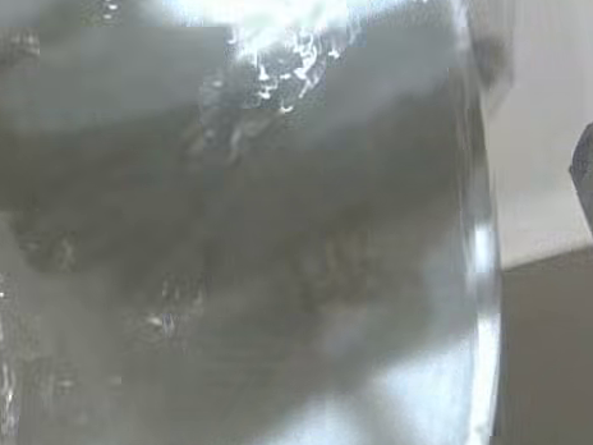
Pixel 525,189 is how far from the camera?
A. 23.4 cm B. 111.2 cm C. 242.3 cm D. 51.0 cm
A
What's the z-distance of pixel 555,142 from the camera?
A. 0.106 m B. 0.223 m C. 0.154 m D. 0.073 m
B
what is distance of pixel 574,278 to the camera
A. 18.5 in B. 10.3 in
B
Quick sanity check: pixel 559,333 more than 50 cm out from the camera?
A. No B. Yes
A
